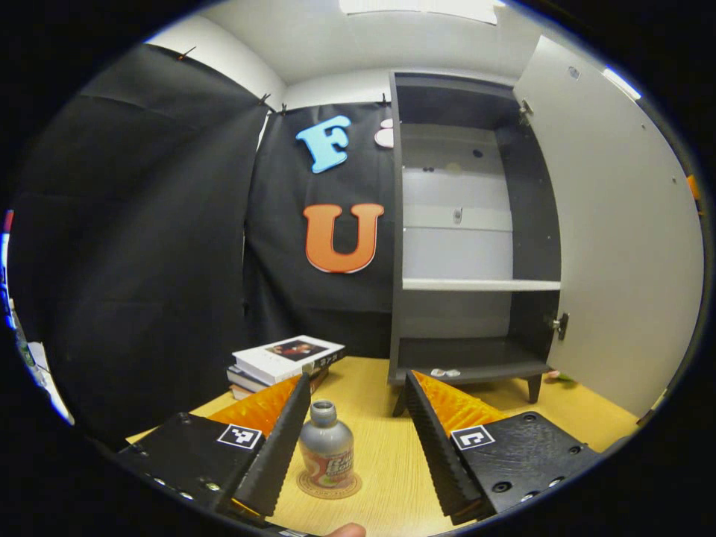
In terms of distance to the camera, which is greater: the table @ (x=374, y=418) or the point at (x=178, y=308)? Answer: As for the table @ (x=374, y=418) and the point at (x=178, y=308), the farther away is the point at (x=178, y=308).
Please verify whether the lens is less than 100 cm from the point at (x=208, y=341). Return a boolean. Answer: true
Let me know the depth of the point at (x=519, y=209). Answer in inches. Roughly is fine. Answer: The point at (x=519, y=209) appears at a camera distance of 22 in.
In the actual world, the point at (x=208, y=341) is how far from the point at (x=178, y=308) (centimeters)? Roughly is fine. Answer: Measured in 3D, the distance from the point at (x=208, y=341) to the point at (x=178, y=308) is 18 cm.
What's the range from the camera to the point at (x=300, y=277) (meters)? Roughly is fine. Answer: The z-distance from the camera to the point at (x=300, y=277) is 0.85 m.
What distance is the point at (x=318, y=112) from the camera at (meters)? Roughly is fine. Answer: From where the picture was taken, the point at (x=318, y=112) is about 1.01 m away.
